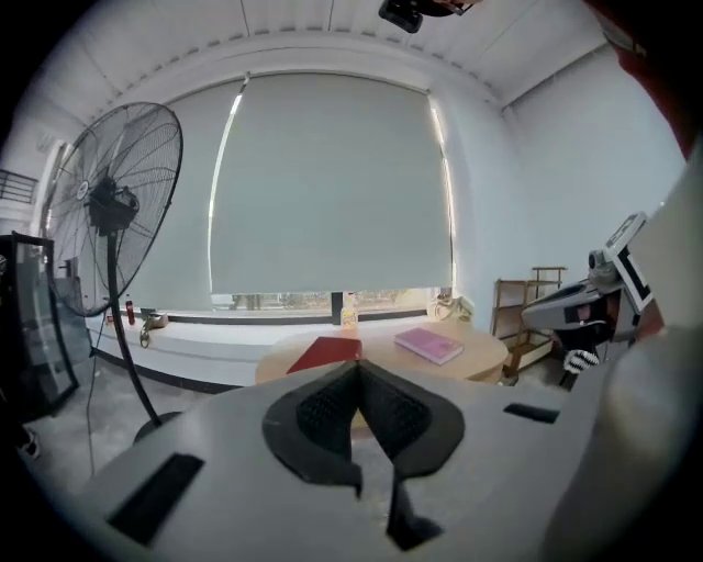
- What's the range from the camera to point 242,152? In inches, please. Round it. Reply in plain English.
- Point 242,152 appears at a camera distance of 33 inches.
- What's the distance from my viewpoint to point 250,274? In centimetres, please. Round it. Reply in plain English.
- The depth of point 250,274 is 94 centimetres.
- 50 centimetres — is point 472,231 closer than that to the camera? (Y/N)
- N.
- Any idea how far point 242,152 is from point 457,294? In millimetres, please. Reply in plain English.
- The direct distance between point 242,152 and point 457,294 works out to 1957 millimetres.
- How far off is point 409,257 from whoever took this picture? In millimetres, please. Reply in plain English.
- The distance between the lens and point 409,257 is 1136 millimetres.
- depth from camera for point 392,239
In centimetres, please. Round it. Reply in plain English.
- The depth of point 392,239 is 110 centimetres.
